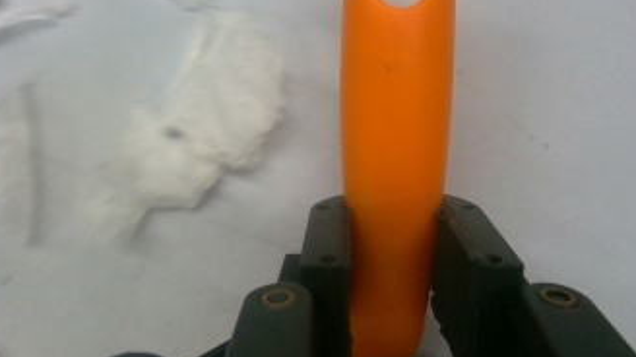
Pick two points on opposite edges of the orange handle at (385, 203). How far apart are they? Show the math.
Physical size ≈ 2.0 cm
Opposite edges: (348, 201), (437, 207)
Size in pixels = √((437 - 348)² + (207 - 201)²) = 89 px
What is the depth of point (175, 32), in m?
0.150
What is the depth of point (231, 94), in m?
0.145
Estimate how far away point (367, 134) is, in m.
0.087
